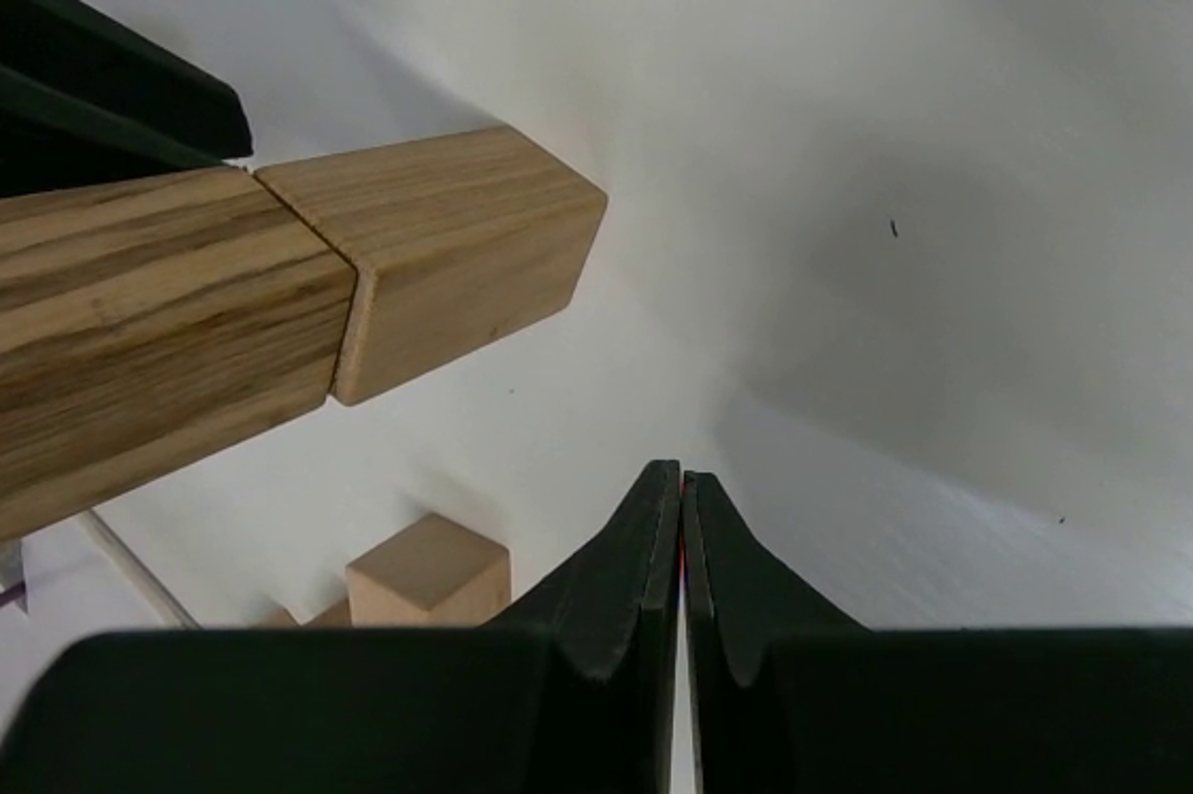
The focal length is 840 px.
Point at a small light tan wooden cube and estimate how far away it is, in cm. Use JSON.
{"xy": [435, 575], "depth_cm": 21.3}
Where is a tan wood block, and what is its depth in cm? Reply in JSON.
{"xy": [465, 230], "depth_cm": 14.0}
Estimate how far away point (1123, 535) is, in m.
0.14
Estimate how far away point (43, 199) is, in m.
0.11
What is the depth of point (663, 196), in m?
0.16
